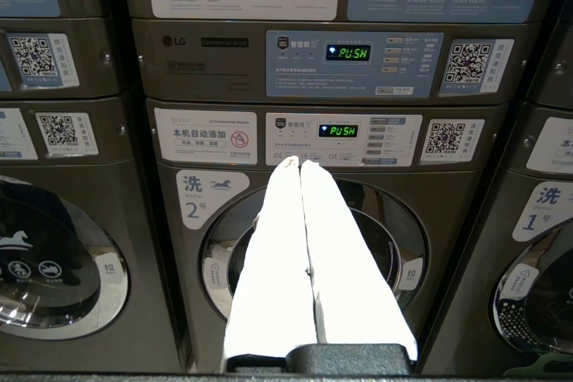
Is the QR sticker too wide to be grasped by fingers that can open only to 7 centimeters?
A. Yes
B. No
A
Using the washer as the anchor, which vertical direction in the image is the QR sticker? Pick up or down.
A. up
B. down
A
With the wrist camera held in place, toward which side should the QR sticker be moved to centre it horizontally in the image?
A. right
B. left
A
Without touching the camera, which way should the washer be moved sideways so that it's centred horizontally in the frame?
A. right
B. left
A
